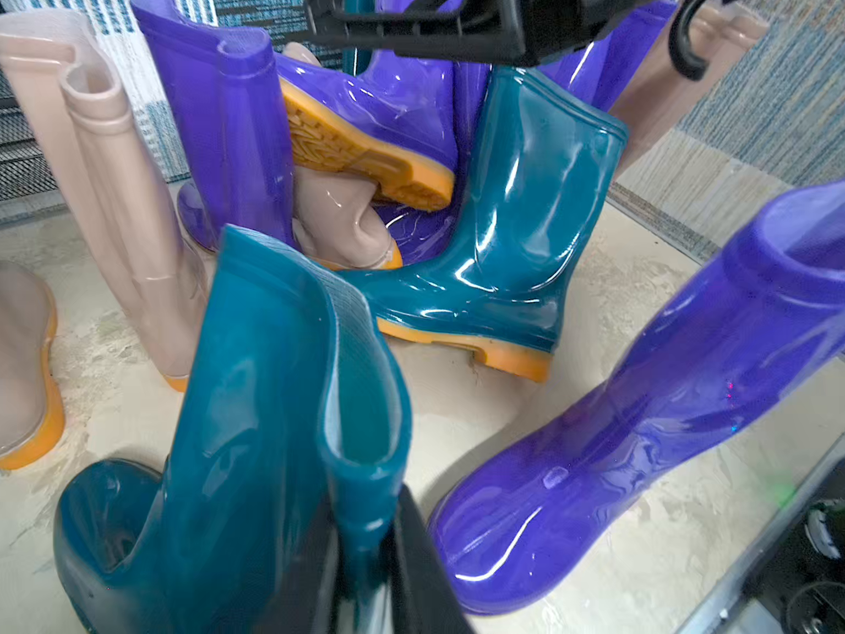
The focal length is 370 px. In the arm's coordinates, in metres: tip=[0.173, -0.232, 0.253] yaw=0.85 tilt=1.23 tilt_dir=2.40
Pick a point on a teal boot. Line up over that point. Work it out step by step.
Teal boot: pixel (480, 299)
Spot straight below the gripper: (350, 612)
Error right in the picture ≈ 0.117 m
Error up in the picture ≈ 0.215 m
Picture right, in the arm's axes = (cos(yaw), sin(yaw)) = (cos(0.85), sin(0.85)) = (0.660, 0.751)
Picture up, in the arm's axes = (-sin(yaw), cos(yaw)) = (-0.751, 0.660)
Move = error right × picture right + error up × picture up = 0.117 × (0.660, 0.751) + 0.215 × (-0.751, 0.660) = (-0.084, 0.230) m
Target = tip + move = (0.173, -0.232) + (-0.084, 0.230) = (0.089, -0.002) m
Length of the move = √((-0.084)² + 0.230²) = 0.245 m
Lined up before moving (within 0.02 m)? 0.245 ≥ 0.02, so no
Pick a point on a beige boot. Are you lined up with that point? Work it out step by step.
Beige boot: pixel (62, 77)
Spot straight below the gripper: (350, 612)
Error right in the picture ≈ -0.167 m
Error up in the picture ≈ 0.187 m
Picture right, in the arm's axes = (cos(yaw), sin(yaw)) = (cos(0.85), sin(0.85)) = (0.660, 0.751)
Picture up, in the arm's axes = (-sin(yaw), cos(yaw)) = (-0.751, 0.660)
Move = error right × picture right + error up × picture up = -0.167 × (0.660, 0.751) + 0.187 × (-0.751, 0.660) = (-0.251, -0.002) m
Target = tip + move = (0.173, -0.232) + (-0.251, -0.002) = (-0.078, -0.234) m
Length of the move = √((-0.251)² + (-0.002)²) = 0.251 m
Lined up (within 0.02 m)? 0.251 ≥ 0.02, so no
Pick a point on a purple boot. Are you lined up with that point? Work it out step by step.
Purple boot: pixel (598, 458)
Spot straight below the gripper: (350, 612)
Error right in the picture ≈ 0.159 m
Error up in the picture ≈ 0.065 m
Picture right, in the arm's axes = (cos(yaw), sin(yaw)) = (cos(0.85), sin(0.85)) = (0.660, 0.751)
Picture up, in the arm's axes = (-sin(yaw), cos(yaw)) = (-0.751, 0.660)
Move = error right × picture right + error up × picture up = 0.159 × (0.660, 0.751) + 0.065 × (-0.751, 0.660) = (0.056, 0.162) m
Target = tip + move = (0.173, -0.232) + (0.056, 0.162) = (0.229, -0.070) m
Length of the move = √(0.056² + 0.162²) = 0.171 m
Lined up (within 0.02 m)? 0.171 ≥ 0.02, so no
